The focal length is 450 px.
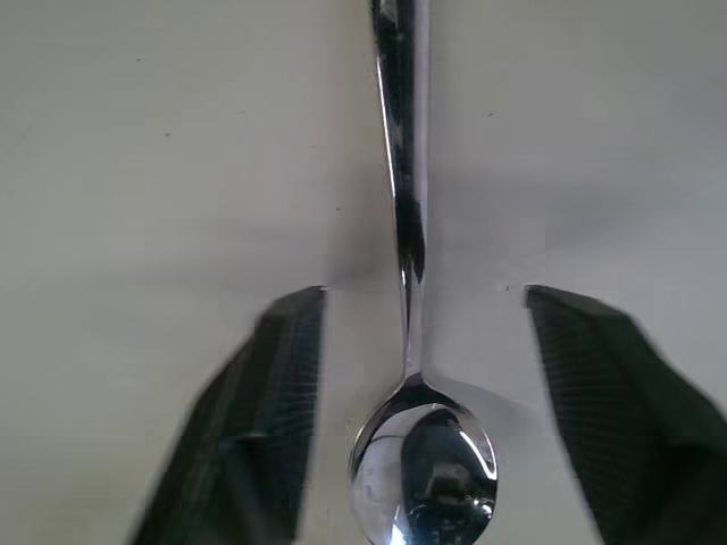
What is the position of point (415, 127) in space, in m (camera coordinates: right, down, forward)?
(0.012, -0.031, 0.095)

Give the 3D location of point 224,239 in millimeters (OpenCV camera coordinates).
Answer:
(-30, -8, 102)

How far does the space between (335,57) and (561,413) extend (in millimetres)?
83

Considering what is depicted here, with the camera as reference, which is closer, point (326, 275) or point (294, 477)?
point (294, 477)

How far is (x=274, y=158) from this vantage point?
0.316 feet

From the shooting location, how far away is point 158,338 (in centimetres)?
10.8

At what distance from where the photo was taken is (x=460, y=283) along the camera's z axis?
0.369 ft

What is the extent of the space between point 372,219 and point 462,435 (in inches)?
2.24

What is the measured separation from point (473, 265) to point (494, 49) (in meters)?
0.048

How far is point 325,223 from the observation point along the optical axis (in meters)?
0.103

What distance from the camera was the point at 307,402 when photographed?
9.0 centimetres

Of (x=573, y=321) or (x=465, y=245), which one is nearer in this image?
(x=573, y=321)

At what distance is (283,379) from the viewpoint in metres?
0.070

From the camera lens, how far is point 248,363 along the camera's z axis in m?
0.071

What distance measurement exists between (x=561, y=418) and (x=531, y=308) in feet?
0.079

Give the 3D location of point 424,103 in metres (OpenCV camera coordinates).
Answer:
(0.014, -0.035, 0.093)

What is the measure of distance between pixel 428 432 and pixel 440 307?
3.1 cm

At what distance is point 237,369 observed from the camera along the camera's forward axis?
7.0 cm

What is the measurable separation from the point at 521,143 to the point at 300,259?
0.189ft

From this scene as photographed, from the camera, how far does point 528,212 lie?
0.358 ft
